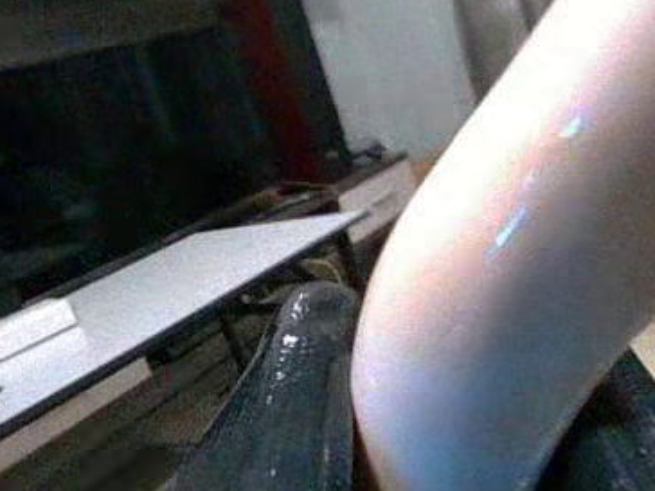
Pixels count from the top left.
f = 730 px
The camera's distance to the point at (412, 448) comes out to 64 mm.
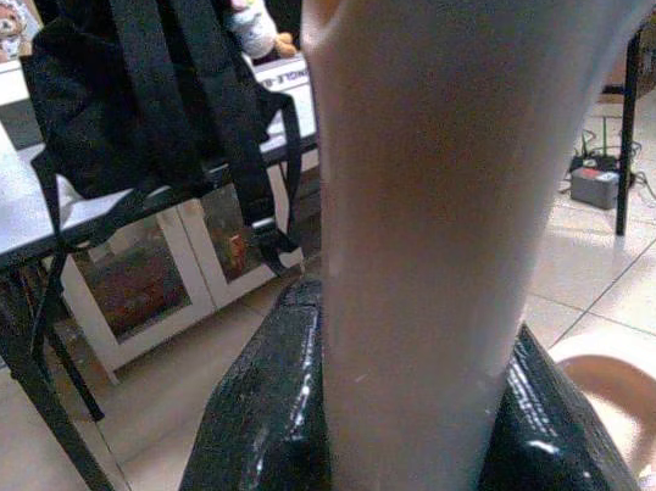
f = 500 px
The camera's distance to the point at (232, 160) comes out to 579 mm.
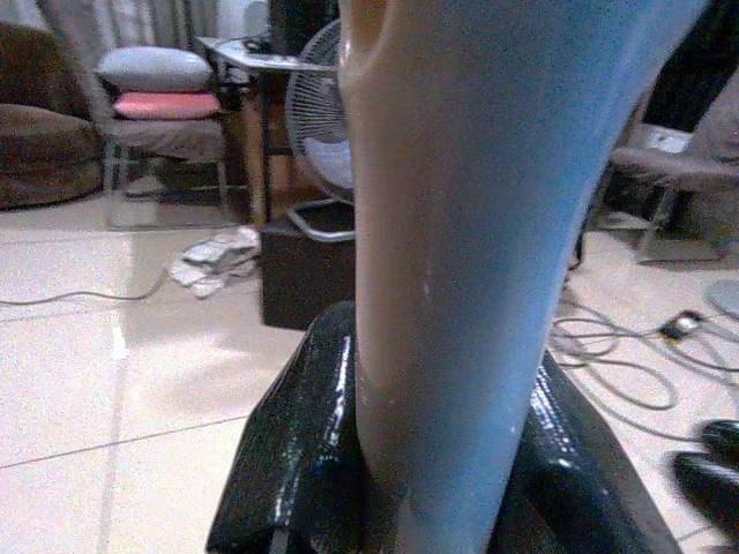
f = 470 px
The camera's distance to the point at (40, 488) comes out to 824 mm.
